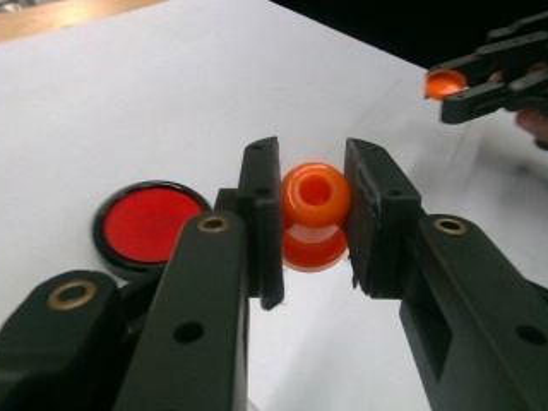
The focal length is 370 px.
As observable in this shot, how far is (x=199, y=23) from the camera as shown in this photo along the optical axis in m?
0.45

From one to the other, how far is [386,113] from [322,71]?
0.304 ft

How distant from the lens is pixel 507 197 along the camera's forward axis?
31.8 cm

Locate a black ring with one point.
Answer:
(151,225)

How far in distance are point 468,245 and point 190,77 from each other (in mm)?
336

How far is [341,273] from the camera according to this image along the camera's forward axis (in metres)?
0.23

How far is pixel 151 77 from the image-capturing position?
342mm

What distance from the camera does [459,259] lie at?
65 millimetres

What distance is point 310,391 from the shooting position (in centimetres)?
17.6

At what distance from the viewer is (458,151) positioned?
355mm

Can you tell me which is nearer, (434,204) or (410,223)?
(410,223)

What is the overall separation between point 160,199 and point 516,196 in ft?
0.98

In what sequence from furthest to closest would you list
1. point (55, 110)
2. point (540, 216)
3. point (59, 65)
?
point (59, 65) → point (540, 216) → point (55, 110)

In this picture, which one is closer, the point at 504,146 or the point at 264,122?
the point at 264,122

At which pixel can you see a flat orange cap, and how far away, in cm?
(444, 83), 26.0 cm

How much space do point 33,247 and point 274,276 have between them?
175 millimetres

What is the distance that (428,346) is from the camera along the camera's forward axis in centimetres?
7.1

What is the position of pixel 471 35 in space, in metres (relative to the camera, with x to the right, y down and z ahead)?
(0.282, -0.242, 0.515)

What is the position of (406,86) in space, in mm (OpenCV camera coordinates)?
(156, -140, 430)
